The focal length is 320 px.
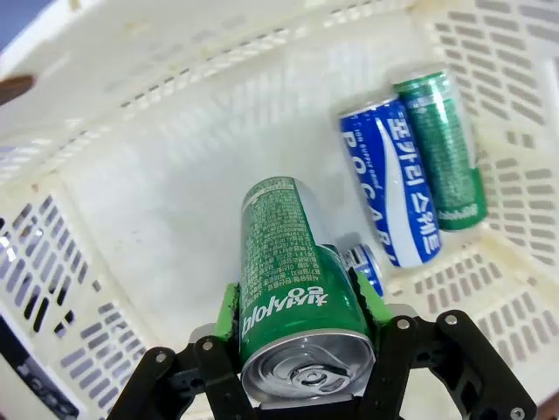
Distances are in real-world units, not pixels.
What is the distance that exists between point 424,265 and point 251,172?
186mm

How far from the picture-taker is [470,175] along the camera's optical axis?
0.219 meters

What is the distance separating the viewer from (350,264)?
0.829 ft

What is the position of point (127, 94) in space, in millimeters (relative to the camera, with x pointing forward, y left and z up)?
(163, 91, 71)

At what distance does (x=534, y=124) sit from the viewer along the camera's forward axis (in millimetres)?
148

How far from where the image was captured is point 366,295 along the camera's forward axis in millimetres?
120

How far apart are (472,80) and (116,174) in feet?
1.011

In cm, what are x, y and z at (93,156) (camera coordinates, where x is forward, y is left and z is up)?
(25.2, 17.1, 5.4)

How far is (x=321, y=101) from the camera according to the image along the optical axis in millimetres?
246

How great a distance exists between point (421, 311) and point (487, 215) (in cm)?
11.0

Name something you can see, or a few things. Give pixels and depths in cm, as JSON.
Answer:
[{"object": "basket floor", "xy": [167, 192], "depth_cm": 26.6}, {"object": "blue can", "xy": [388, 188], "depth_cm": 22.1}, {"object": "green can", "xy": [443, 149], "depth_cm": 21.7}]

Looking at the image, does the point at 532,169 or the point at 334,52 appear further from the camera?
the point at 334,52

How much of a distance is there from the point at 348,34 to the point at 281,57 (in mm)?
60

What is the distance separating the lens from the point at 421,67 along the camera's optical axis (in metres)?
0.235

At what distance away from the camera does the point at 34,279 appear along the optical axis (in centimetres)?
19.1

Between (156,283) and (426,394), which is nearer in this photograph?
(426,394)

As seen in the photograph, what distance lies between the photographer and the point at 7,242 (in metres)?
0.174

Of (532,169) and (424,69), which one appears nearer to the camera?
(532,169)
